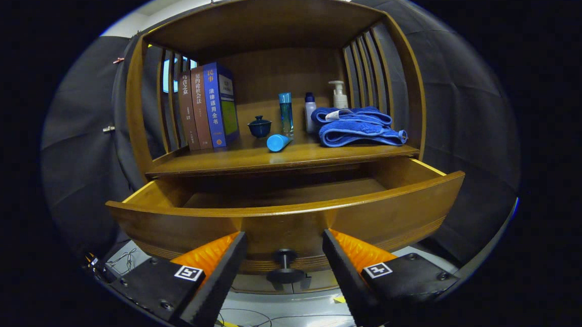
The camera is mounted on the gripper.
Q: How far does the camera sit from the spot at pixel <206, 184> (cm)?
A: It's 42.2 cm away.
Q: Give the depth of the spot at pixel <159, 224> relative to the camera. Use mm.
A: 127 mm, roughly.
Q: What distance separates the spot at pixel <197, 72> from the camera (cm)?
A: Close to 32.9 cm.
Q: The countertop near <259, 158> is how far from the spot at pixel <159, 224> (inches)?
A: Straight line: 7.9 in.
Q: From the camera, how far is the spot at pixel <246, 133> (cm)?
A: It's 56.5 cm away.
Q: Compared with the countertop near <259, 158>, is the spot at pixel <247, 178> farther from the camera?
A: yep
